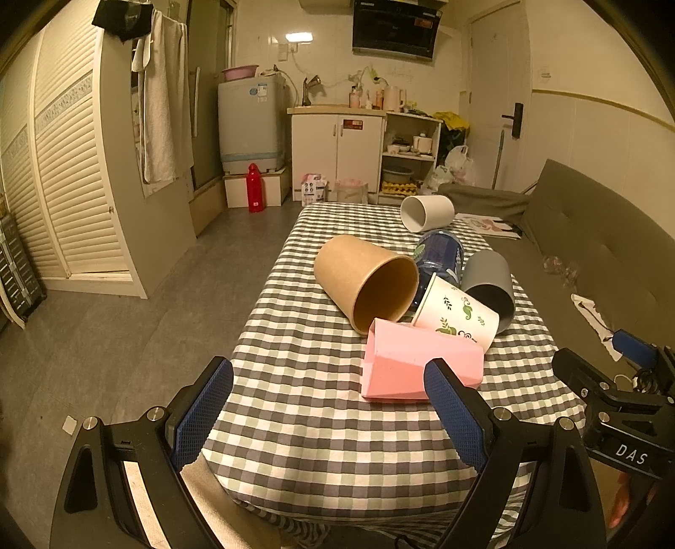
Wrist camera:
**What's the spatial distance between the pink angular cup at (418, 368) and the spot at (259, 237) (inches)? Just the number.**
60

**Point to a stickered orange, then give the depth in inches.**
not in frame

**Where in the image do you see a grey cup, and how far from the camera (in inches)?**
(490, 283), 9 inches

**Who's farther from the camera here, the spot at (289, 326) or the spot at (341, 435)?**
spot at (289, 326)

